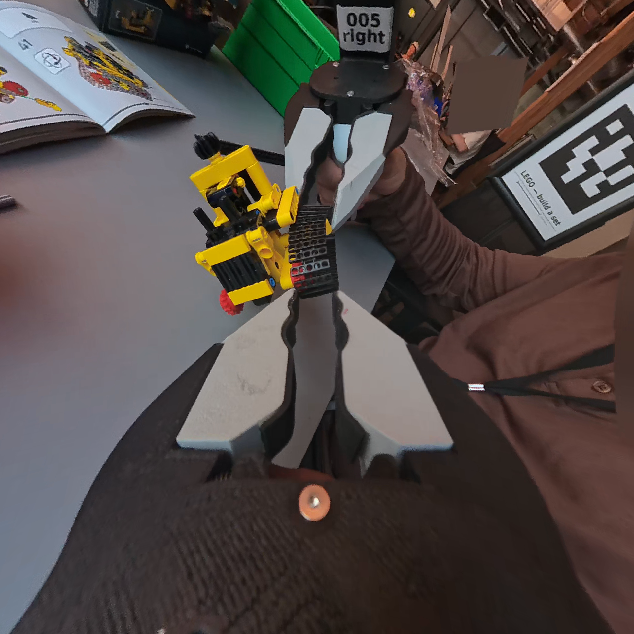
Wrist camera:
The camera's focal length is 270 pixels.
How far into the scene is the surface at (580, 566), counting from the camera in cm? No need to be exact.
19
How far off is the surface at (263, 53) from whoever took this picture in cm? No need to be exact.
39
Tell me the distance between the surface at (64, 617) and the surface at (264, 278). Report lengths in cm. No need to be exact.
12
What is the true 3D distance from the surface at (277, 365) to the surface at (580, 566) in cm? No need to be exact.
27
How far is it from the surface at (263, 53) over to the surface at (77, 119) in cm? No need to be exact.
34
The surface at (64, 617) or the surface at (264, 278), farther from camera?
surface at (264, 278)
Give the depth of the surface at (115, 609) relative to the camera. Report lengths in cm. No need to be exact.
4
